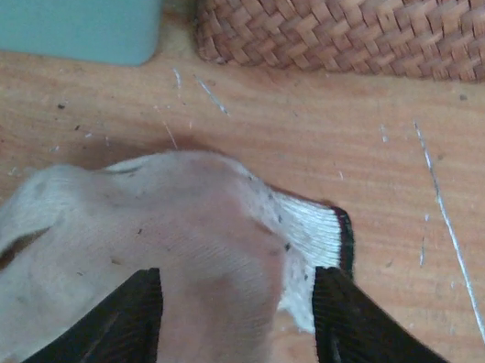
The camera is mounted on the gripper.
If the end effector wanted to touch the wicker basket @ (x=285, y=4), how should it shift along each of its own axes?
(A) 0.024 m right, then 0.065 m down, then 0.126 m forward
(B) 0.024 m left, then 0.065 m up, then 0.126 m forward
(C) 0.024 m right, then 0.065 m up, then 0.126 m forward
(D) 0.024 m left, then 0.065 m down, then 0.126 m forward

(C) 0.024 m right, then 0.065 m up, then 0.126 m forward

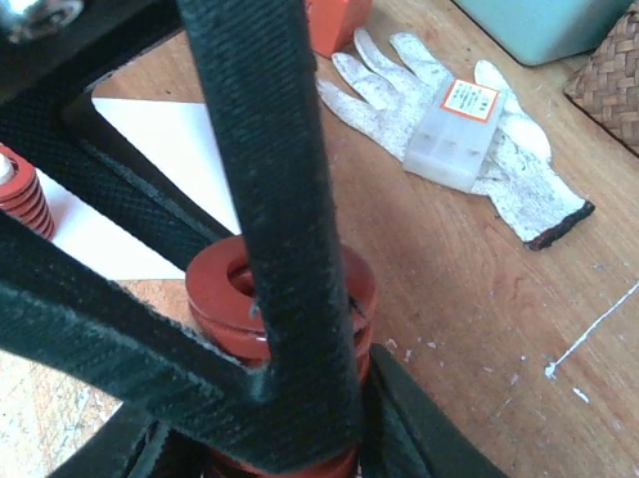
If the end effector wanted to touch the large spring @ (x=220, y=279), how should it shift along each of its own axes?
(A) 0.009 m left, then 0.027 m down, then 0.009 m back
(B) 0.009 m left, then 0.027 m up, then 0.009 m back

(B) 0.009 m left, then 0.027 m up, then 0.009 m back

